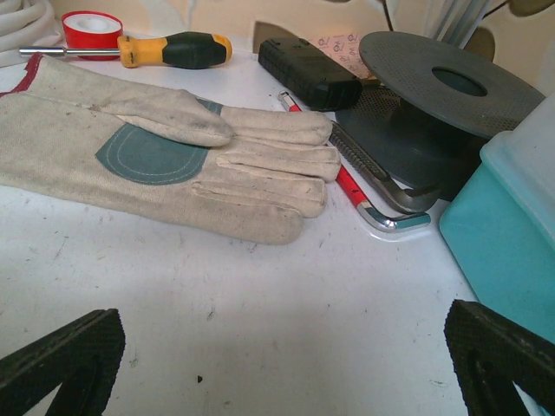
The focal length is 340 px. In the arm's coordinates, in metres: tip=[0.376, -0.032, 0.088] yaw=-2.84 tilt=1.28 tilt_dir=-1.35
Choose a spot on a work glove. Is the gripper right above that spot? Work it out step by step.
Work glove: pixel (166, 165)
Where the gripper would land: (235, 403)
Error right in the image ≈ -0.062 m
Error up in the image ≈ 0.133 m
Image right, in the arm's axes = (cos(yaw), sin(yaw)) = (cos(-2.84), sin(-2.84)) = (-0.955, -0.297)
Image up, in the arm's axes = (-sin(yaw), cos(yaw)) = (0.297, -0.955)
Move = error right · image right + error up · image up = -0.062 · (-0.955, -0.297) + 0.133 · (0.297, -0.955) = (0.099, -0.109) m
New position = tip + move = (0.376, -0.032) + (0.099, -0.109) = (0.475, -0.141) m
Distance to move = √(0.099² + (-0.109)²) = 0.147 m
Lined up (within 0.02 m)? 0.147 ≥ 0.02, so no
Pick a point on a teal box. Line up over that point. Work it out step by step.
Teal box: pixel (512, 235)
Where the gripper would land: (235, 403)
Error right in the image ≈ 0.147 m
Error up in the image ≈ 0.085 m
Image right, in the arm's axes = (cos(yaw), sin(yaw)) = (cos(-2.84), sin(-2.84)) = (-0.955, -0.297)
Image up, in the arm's axes = (-sin(yaw), cos(yaw)) = (0.297, -0.955)
Move = error right · image right + error up · image up = 0.147 · (-0.955, -0.297) + 0.085 · (0.297, -0.955) = (-0.115, -0.125) m
New position = tip + move = (0.376, -0.032) + (-0.115, -0.125) = (0.261, -0.157) m
Distance to move = √((-0.115)² + (-0.125)²) = 0.170 m
Lined up to begin with (within 0.02 m)? 0.170 ≥ 0.02, so no
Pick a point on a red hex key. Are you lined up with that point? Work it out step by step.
Red hex key: pixel (349, 185)
Where the gripper would land: (235, 403)
Error right in the image ≈ 0.071 m
Error up in the image ≈ 0.152 m
Image right, in the arm's axes = (cos(yaw), sin(yaw)) = (cos(-2.84), sin(-2.84)) = (-0.955, -0.297)
Image up, in the arm's axes = (-sin(yaw), cos(yaw)) = (0.297, -0.955)
Move = error right · image right + error up · image up = 0.071 · (-0.955, -0.297) + 0.152 · (0.297, -0.955) = (-0.023, -0.166) m
New position = tip + move = (0.376, -0.032) + (-0.023, -0.166) = (0.353, -0.198) m
Distance to move = √((-0.023)² + (-0.166)²) = 0.168 m
Lined up (within 0.02 m)? 0.168 ≥ 0.02, so no
